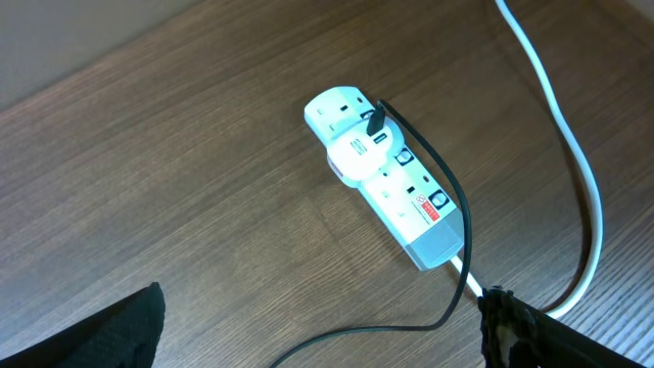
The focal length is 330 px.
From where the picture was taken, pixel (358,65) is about 15.4 in away.
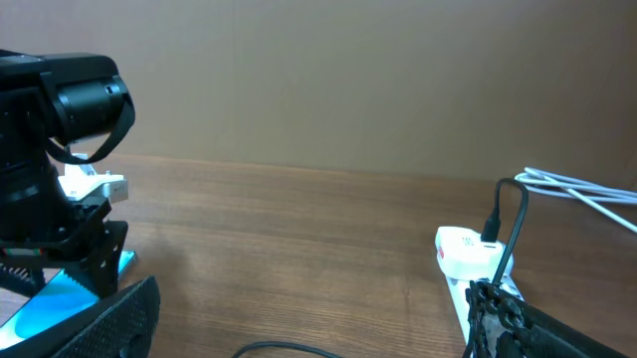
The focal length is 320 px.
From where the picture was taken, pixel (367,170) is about 25.2 in away.
